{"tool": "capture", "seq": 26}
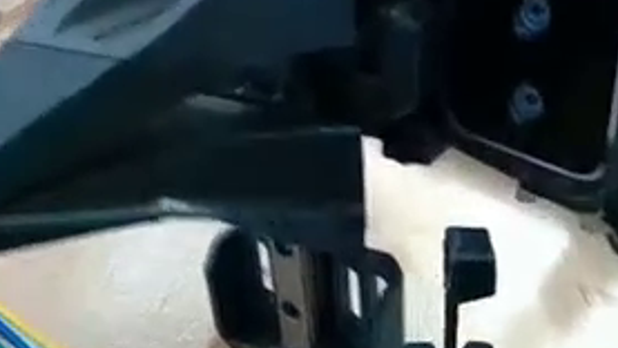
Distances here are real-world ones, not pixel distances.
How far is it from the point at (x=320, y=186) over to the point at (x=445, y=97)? around 3.4 centimeters
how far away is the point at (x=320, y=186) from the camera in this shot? around 14.8 centimeters
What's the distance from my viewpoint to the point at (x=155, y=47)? around 12.0 centimeters
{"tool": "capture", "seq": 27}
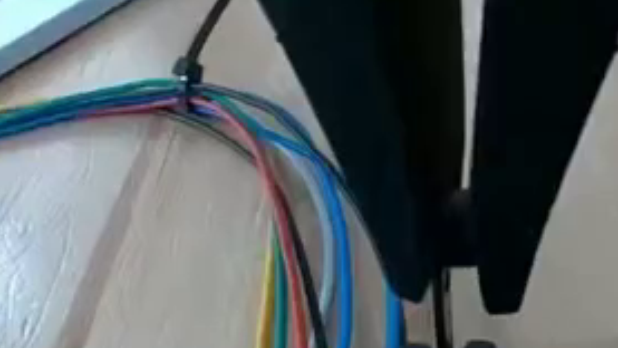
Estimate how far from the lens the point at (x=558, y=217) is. around 16.2 centimeters
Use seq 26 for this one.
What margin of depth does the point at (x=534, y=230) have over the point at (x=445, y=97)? around 25.8 centimeters
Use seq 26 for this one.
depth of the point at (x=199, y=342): around 20.8 centimeters
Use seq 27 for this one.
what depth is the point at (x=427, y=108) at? around 7.0 centimeters
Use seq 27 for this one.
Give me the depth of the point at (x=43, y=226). around 23.1 centimeters
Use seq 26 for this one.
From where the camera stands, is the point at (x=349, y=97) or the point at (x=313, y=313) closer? the point at (x=349, y=97)
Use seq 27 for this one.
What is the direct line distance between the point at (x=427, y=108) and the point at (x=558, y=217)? around 10.5 centimeters
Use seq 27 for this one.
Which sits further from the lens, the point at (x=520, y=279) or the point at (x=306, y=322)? the point at (x=306, y=322)
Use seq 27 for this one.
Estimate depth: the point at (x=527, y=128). around 6.2 centimeters
